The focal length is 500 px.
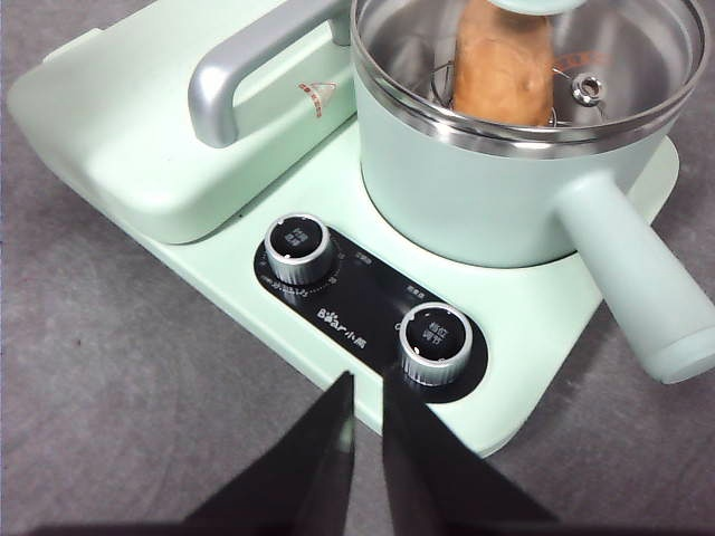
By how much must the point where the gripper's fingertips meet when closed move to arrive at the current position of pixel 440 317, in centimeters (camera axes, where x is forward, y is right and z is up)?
(10.5, 3.3, 0.6)

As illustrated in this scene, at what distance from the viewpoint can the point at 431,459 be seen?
8.1cm

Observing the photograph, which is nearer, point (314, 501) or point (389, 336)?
point (314, 501)

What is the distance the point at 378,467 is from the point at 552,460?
91mm

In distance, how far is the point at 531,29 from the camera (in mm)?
238

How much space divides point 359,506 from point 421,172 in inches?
6.62

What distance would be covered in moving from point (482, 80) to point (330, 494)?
0.206m

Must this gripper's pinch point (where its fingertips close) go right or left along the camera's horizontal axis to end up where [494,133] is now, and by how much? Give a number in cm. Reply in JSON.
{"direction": "right", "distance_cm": 4.9}

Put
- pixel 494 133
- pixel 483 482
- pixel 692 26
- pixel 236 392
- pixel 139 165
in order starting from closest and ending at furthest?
pixel 483 482 → pixel 494 133 → pixel 692 26 → pixel 139 165 → pixel 236 392

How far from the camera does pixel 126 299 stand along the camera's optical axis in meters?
0.326

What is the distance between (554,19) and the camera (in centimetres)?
26.0

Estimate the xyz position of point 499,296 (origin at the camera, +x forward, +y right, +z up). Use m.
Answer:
(0.256, 0.068, -0.015)

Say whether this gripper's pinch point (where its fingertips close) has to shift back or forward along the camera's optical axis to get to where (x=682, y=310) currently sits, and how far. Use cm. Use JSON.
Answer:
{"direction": "forward", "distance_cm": 5.1}

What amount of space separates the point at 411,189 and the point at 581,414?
15.6 cm

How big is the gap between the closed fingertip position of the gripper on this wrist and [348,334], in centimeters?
12.2

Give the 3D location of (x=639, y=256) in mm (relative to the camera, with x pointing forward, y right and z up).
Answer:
(189, 102, 4)

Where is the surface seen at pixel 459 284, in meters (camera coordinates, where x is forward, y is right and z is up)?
(0.261, 0.048, -0.009)

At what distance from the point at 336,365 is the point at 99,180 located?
0.163 metres

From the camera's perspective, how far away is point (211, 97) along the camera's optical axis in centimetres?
25.3

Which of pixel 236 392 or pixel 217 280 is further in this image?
pixel 236 392

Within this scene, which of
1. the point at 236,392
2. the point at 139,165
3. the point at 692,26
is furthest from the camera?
the point at 236,392

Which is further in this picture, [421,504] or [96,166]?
[96,166]

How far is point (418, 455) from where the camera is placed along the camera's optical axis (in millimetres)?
82

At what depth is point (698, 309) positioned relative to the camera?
0.568 feet

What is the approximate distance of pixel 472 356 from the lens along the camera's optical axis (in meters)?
0.237

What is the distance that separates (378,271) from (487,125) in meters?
0.098

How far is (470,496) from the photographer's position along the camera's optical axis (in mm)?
71
